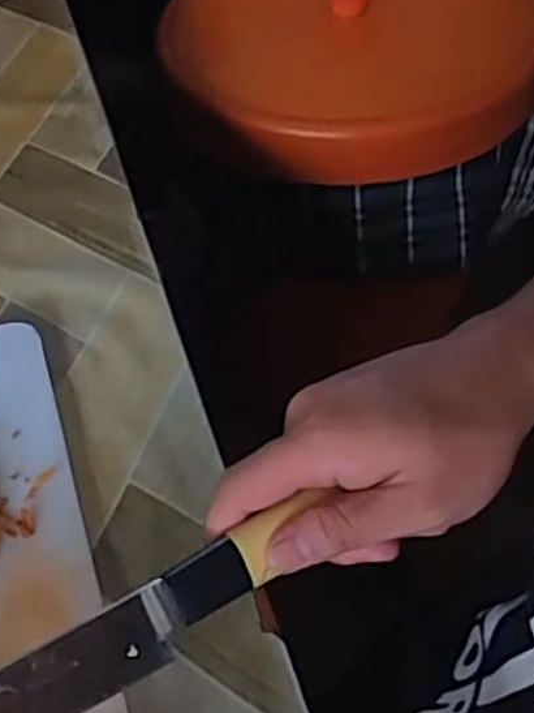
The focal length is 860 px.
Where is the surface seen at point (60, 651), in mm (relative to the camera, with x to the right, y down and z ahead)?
(-71, 102, 285)

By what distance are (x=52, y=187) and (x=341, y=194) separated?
0.270 metres

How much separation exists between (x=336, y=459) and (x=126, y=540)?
129 millimetres

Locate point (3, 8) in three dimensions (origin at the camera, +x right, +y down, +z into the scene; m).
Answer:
(-0.200, -0.262, 0.640)

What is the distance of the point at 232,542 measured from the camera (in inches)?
12.16

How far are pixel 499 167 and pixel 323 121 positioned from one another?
0.521ft

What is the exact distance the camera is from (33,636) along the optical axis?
34.3cm

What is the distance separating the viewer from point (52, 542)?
1.213 feet

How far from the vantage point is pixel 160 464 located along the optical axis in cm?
40.4

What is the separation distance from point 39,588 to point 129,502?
59 millimetres

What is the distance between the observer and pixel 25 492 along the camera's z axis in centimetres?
38.4

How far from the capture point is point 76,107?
56.6cm

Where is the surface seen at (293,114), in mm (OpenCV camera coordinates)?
(18, -188, 688)

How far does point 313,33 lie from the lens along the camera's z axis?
746mm

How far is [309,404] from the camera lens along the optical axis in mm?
311

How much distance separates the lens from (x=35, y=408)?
1.351ft
